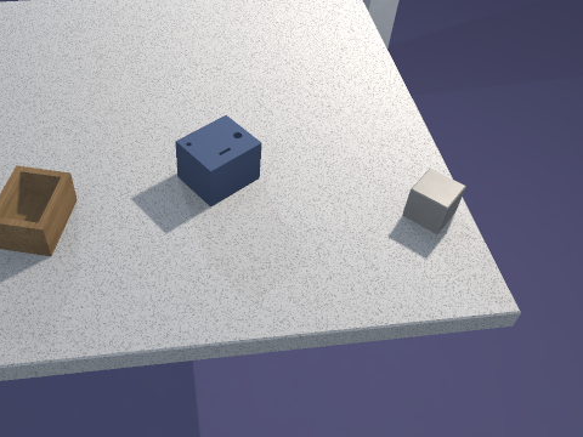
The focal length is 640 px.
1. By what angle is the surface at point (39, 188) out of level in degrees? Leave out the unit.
89
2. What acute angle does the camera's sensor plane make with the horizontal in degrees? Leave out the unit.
42
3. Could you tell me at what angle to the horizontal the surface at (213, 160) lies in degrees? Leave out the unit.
1
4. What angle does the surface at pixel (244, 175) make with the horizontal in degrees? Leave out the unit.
90
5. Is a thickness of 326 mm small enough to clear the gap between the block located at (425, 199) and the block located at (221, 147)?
No
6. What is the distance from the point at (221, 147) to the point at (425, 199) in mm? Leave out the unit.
245
